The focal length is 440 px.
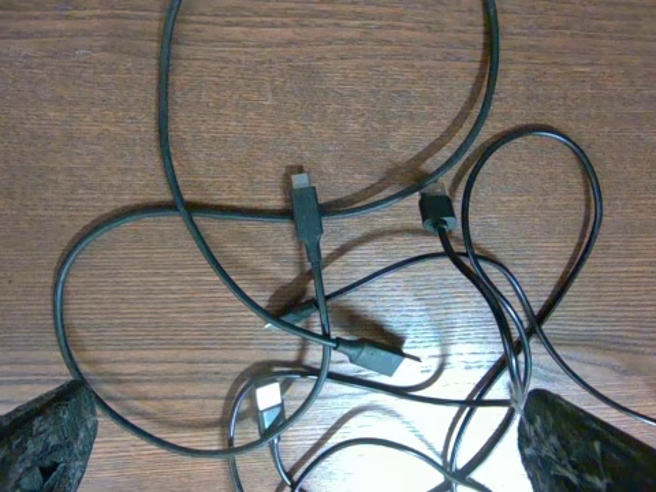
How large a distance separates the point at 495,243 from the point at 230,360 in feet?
0.49

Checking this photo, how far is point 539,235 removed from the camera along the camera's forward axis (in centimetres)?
23.7

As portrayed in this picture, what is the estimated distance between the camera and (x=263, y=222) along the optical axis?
212 mm

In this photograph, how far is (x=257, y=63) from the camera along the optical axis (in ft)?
0.64

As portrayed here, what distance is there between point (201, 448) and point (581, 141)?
25.5cm

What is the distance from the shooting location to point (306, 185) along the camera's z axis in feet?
0.68

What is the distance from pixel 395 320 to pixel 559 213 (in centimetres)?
10.3

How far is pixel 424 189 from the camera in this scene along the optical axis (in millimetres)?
219

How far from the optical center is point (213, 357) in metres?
0.22

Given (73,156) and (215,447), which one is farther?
(215,447)

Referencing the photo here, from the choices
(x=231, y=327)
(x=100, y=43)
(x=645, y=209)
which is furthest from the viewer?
(x=645, y=209)

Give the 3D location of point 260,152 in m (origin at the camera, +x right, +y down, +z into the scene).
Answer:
(-0.032, -0.043, 0.205)

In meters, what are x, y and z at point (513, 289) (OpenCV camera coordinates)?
(0.100, 0.023, 0.242)

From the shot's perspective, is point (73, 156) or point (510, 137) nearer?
point (73, 156)

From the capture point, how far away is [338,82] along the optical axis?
20.4cm

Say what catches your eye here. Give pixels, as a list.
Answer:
- cables (316,246)

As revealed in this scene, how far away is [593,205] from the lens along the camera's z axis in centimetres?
23.9

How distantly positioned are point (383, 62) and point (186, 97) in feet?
0.30
